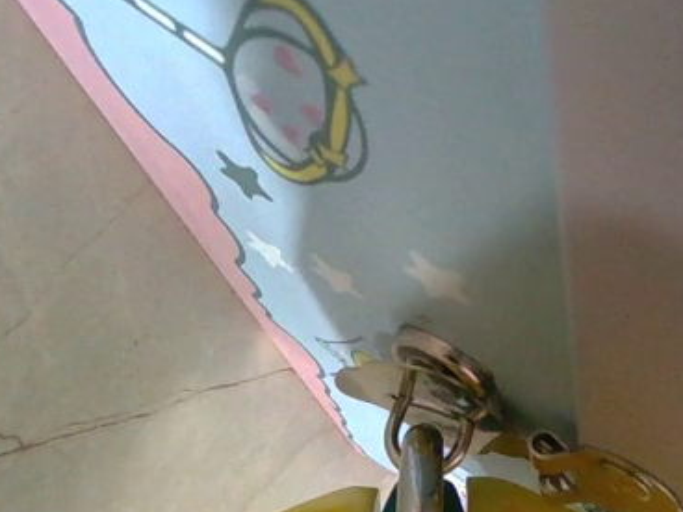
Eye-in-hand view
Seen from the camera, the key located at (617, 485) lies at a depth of 7.7cm.
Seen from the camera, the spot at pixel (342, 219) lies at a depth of 7.4cm.
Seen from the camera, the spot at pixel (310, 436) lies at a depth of 14.4cm.
